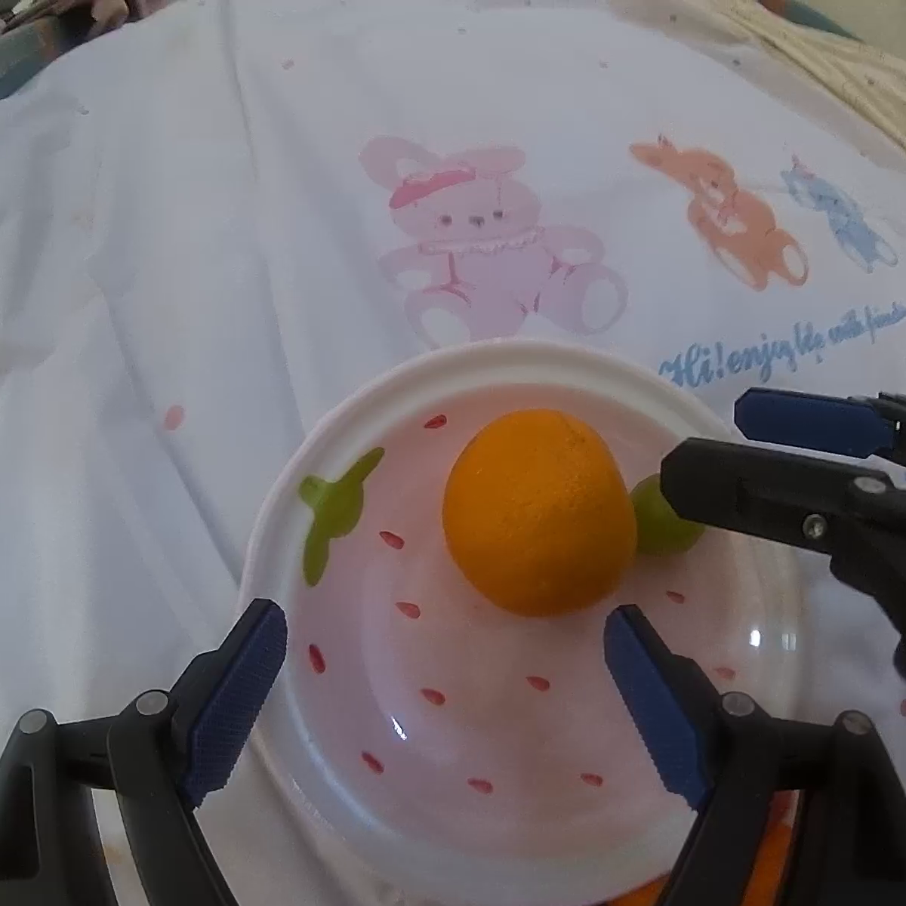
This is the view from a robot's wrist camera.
Width of the orange seen at (539, 522) greater than 100 mm?
A. Yes
B. No
B. No

Check which of the green fruit seen at (665, 533) and the orange seen at (539, 522) is farther from the camera.
A. the orange
B. the green fruit
B. the green fruit

Looking at this photo, what's the depth of the pink strawberry-pattern plate?
A. 254 mm
B. 139 mm
B. 139 mm

